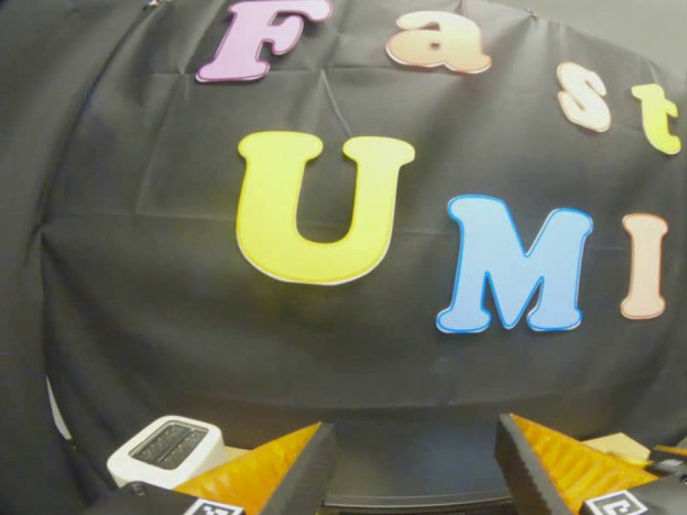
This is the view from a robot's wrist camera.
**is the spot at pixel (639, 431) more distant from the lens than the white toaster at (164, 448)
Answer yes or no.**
Yes

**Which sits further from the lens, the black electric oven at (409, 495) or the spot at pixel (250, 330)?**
The spot at pixel (250, 330)

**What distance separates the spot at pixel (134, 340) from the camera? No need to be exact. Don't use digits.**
Sixty-four centimetres

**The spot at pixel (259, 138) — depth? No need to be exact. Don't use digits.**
Sixty-eight centimetres

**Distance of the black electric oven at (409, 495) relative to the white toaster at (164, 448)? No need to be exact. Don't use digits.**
Thirty-eight centimetres

